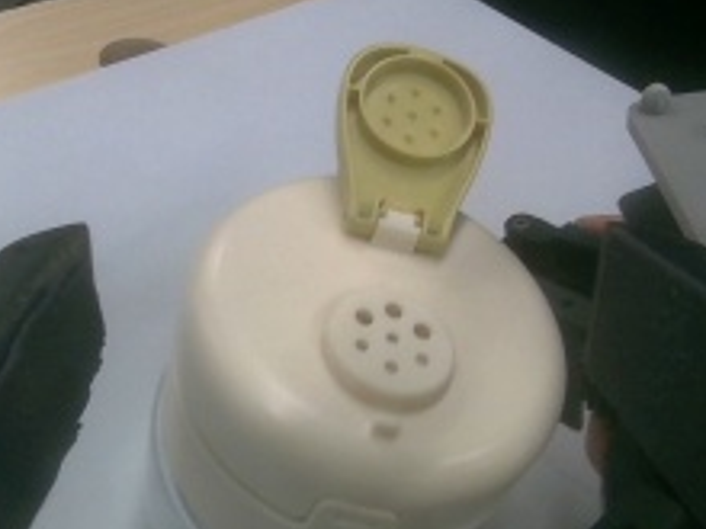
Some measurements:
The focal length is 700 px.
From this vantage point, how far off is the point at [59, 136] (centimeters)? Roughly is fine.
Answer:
About 31 centimeters.
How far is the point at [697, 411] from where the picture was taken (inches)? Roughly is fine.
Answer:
About 3 inches.
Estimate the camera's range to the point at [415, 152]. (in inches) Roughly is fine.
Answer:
Its depth is about 6 inches.
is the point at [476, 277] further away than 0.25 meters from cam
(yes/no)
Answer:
No
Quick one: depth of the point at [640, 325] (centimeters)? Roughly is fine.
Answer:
It's roughly 9 centimeters from the lens.
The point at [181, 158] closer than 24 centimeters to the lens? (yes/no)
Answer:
No
